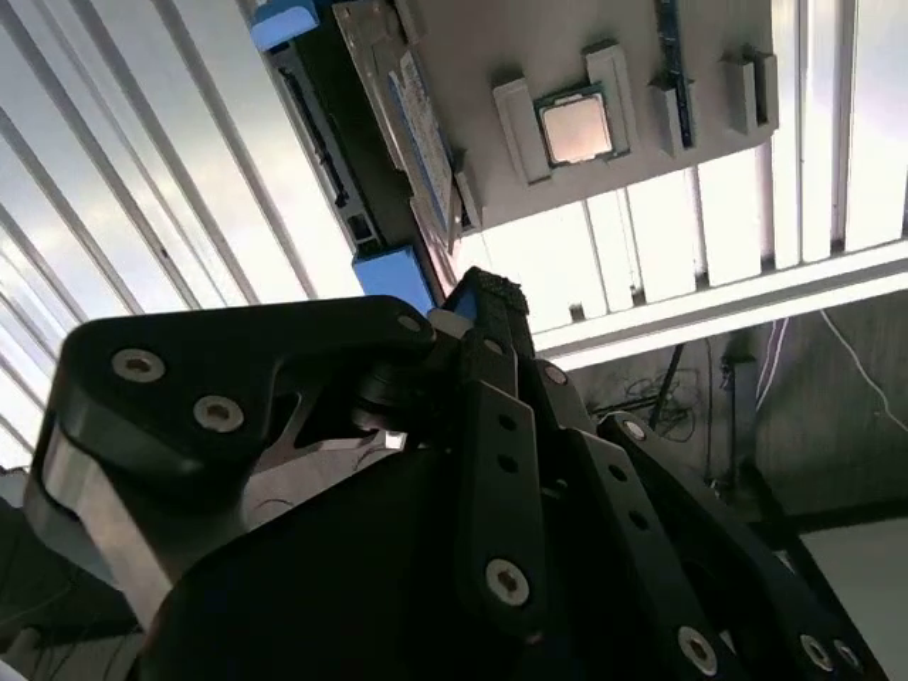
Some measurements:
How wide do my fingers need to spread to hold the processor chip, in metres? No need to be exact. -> 0.03 m.
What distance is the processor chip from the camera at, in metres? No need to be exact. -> 0.29 m.
